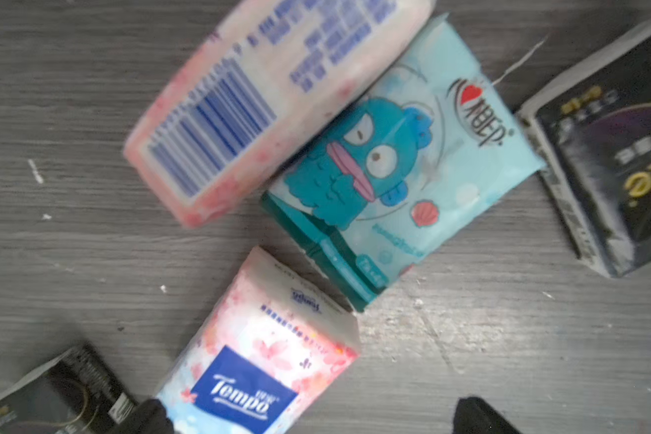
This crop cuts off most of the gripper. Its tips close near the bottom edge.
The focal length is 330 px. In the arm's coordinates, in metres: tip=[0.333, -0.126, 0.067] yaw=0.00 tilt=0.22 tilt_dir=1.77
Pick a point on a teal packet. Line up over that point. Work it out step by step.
Teal packet: pixel (388, 165)
Where the gripper would land: (308, 360)
Offset right in the image ~ 0.024 m
Offset up in the image ~ 0.065 m
Image right, in the arm's axes = (cos(yaw), sin(yaw)) = (cos(0.00), sin(0.00)) = (1.000, 0.000)
Image up, in the arm's axes = (-sin(yaw), cos(yaw)) = (0.000, 1.000)
Move = offset right * image right + offset up * image up = 0.024 * (1.000, 0.000) + 0.065 * (0.000, 1.000) = (0.024, 0.065) m
Target = tip + move = (0.333, -0.126) + (0.024, 0.065) = (0.357, -0.061) m
Length of the move = sqrt(0.024**2 + 0.065**2) = 0.069 m
Lined up already (within 0.02 m)? 0.069 >= 0.02, so no
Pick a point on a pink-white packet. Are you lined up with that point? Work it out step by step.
Pink-white packet: pixel (260, 381)
Where the gripper would land: (308, 360)
Offset right in the image ~ -0.018 m
Offset up in the image ~ -0.009 m
Image right, in the arm's axes = (cos(yaw), sin(yaw)) = (cos(0.00), sin(0.00)) = (1.000, 0.000)
Image up, in the arm's axes = (-sin(yaw), cos(yaw)) = (0.000, 1.000)
Move = offset right * image right + offset up * image up = -0.018 * (1.000, 0.000) + (-0.009) * (0.000, 1.000) = (-0.018, -0.009) m
Target = tip + move = (0.333, -0.126) + (-0.018, -0.009) = (0.315, -0.135) m
Length of the move = sqrt((-0.018)**2 + (-0.009)**2) = 0.02012 m
Lined up (within 0.02 m)? 0.02012 >= 0.02, so no
